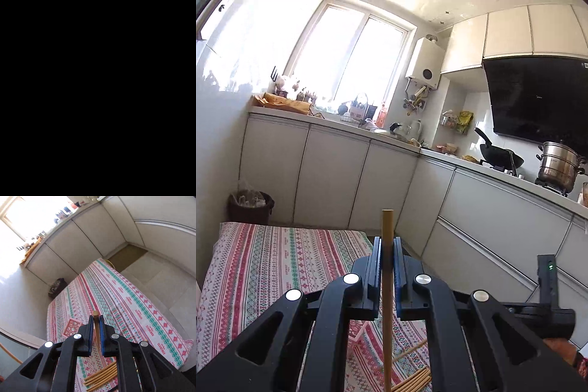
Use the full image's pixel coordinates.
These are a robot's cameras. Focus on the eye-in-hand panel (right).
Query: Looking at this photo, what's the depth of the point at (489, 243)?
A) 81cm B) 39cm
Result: A) 81cm
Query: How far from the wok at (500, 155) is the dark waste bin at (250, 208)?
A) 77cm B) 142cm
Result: B) 142cm
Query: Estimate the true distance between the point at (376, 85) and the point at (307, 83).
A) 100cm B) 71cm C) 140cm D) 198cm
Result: B) 71cm
